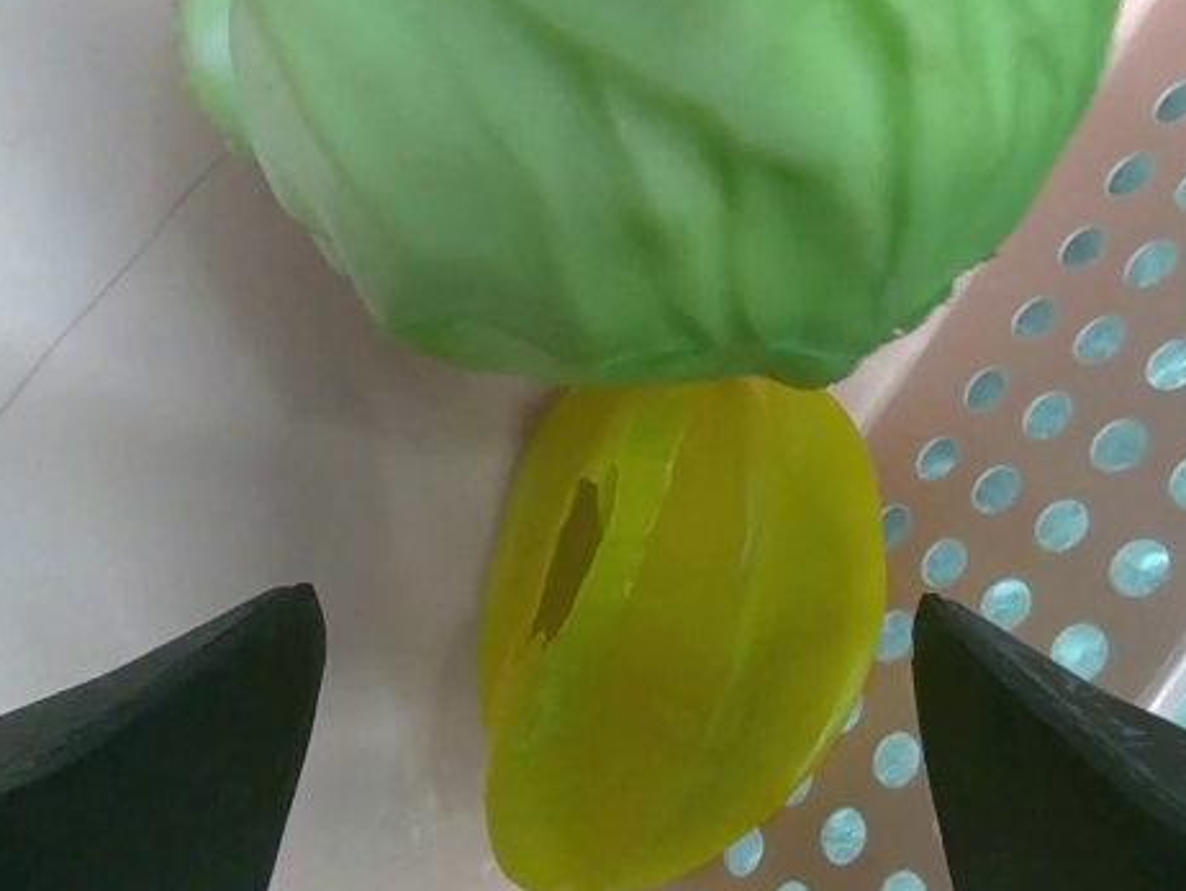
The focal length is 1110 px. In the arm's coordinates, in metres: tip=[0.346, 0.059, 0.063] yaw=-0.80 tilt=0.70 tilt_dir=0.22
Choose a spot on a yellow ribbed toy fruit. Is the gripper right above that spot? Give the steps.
Yellow ribbed toy fruit: pixel (681, 620)
Going straight down, the gripper lands at: (599, 602)
Gap right in the picture ≈ 0.009 m
Gap up in the picture ≈ -0.002 m
Picture right, in the arm's axes = (cos(yaw), sin(yaw)) = (cos(-0.80), sin(-0.80)) = (0.697, -0.717)
Picture up, in the arm's axes = (-sin(yaw), cos(yaw)) = (0.717, 0.697)
Move = gap right × picture right + gap up × picture up = 0.009 × (0.697, -0.717) + (-0.002) × (0.717, 0.697) = (0.005, -0.008) m
Goal = tip + move = (0.346, 0.059) + (0.005, -0.008) = (0.351, 0.051) m
Distance to move = √(0.005² + (-0.008)²) = 0.009 m
Lined up (within 0.02 m)? 0.009 < 0.02, so yes
